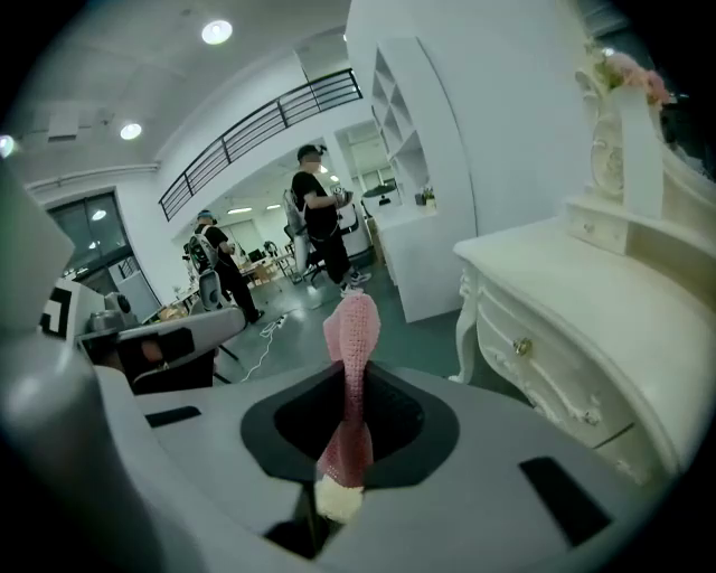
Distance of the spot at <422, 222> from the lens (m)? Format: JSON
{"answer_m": 0.9}
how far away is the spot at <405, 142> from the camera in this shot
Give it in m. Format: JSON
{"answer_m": 0.9}
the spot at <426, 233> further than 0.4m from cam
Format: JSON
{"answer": true}
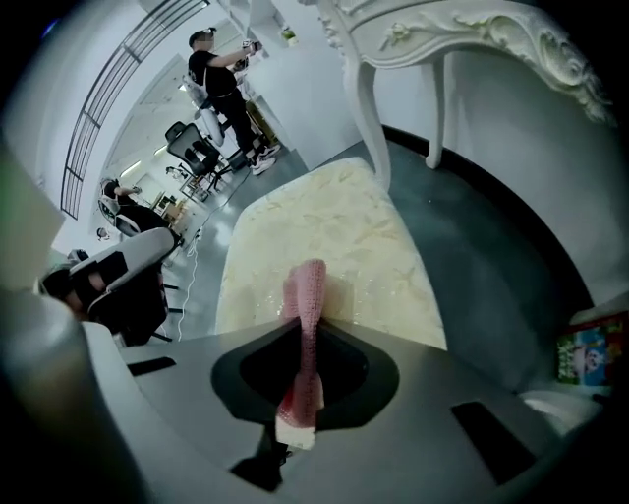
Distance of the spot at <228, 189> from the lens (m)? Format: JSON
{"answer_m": 1.7}
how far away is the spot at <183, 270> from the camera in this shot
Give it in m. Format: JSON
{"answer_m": 1.3}
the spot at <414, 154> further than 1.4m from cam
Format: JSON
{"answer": false}
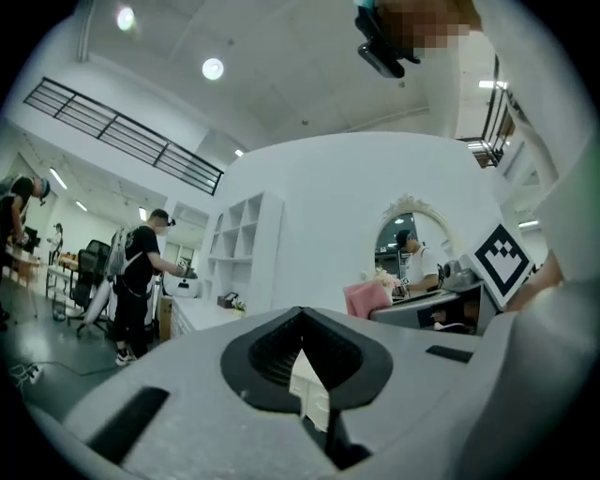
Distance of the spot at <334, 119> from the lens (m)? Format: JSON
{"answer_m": 3.6}
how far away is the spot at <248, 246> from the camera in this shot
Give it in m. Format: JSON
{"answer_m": 1.3}
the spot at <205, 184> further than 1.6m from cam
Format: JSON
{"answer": true}
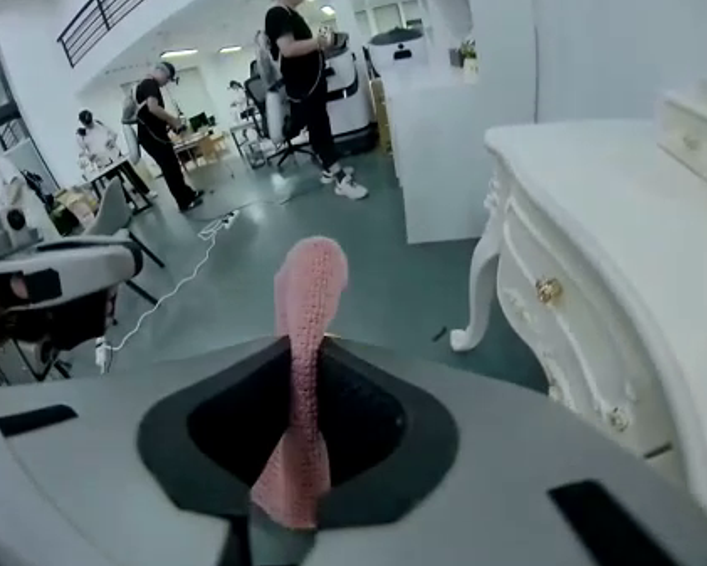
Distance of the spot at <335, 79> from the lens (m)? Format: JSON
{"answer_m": 1.8}
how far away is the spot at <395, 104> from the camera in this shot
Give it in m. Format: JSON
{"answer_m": 0.8}
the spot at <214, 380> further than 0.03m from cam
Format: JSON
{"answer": true}
